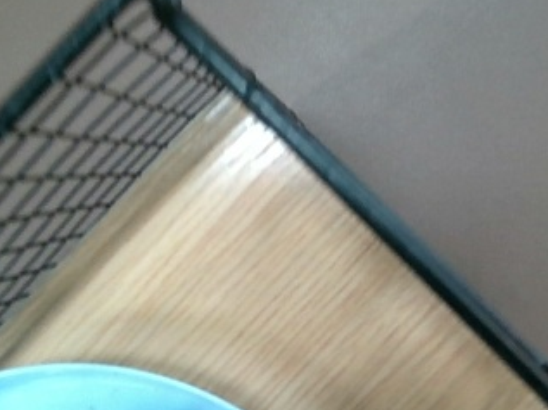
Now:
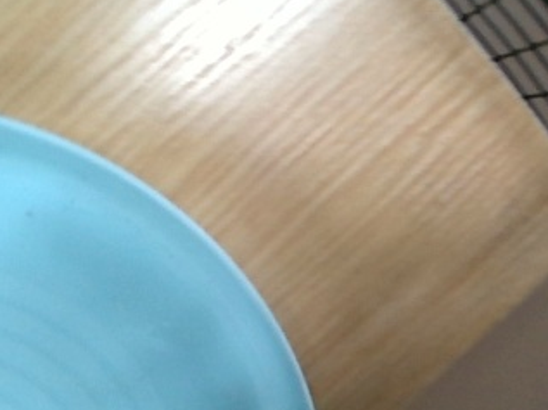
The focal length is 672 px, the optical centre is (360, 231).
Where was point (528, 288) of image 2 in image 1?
out of view
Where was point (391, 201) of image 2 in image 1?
out of view
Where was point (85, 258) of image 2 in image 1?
out of view
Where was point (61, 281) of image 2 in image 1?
out of view
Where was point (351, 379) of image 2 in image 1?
out of view
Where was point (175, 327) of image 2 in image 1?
out of view
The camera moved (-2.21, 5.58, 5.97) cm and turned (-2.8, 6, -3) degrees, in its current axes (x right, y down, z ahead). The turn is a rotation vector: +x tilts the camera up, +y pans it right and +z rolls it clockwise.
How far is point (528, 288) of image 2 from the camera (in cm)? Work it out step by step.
In image 1: out of view, so can't triangulate
Depth by eye ≈ 16.9 cm
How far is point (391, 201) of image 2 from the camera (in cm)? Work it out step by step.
In image 1: out of view, so can't triangulate
Depth by eye ≈ 16.2 cm
